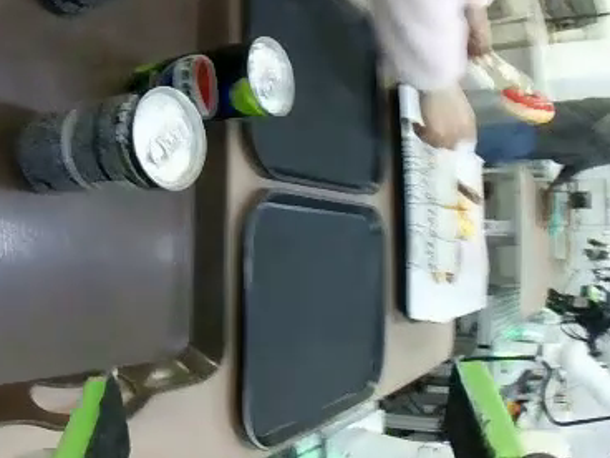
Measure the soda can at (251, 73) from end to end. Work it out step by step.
Actual span ≈ 4.7 cm
Opposite edges: (247, 42), (258, 114)
Span in pixels = √((258 − 247)² + (114 − 42)²) = 73 px
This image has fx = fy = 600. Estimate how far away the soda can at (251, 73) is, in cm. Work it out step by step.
Depth = focal length × actual span ÷ span in pixels = 600 × 4.7 ÷ 73 = 38.6 cm
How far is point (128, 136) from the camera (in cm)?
28.7
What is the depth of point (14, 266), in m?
0.358
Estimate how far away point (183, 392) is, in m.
0.484
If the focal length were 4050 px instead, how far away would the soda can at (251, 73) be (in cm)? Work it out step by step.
Depth = focal length × actual span ÷ span in pixels = 4050 × 4.7 ÷ 73 = 260.8 cm
